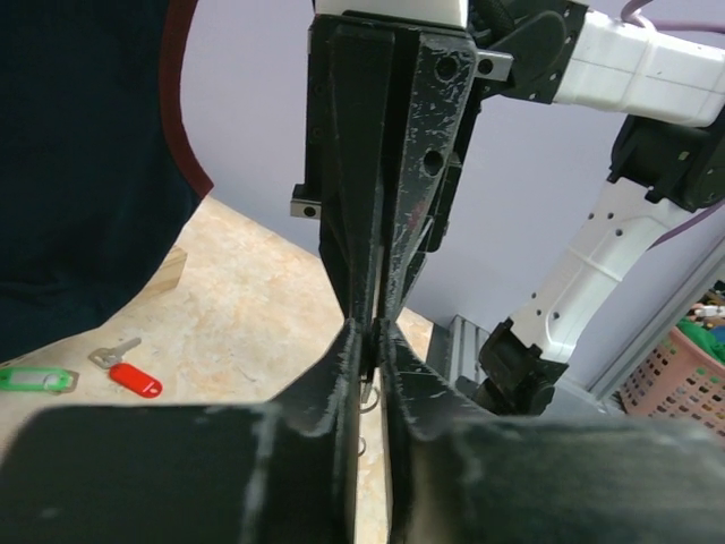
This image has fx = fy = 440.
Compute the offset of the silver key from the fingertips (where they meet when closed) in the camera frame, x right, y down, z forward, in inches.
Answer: (-9.4, 2.3, 9.7)
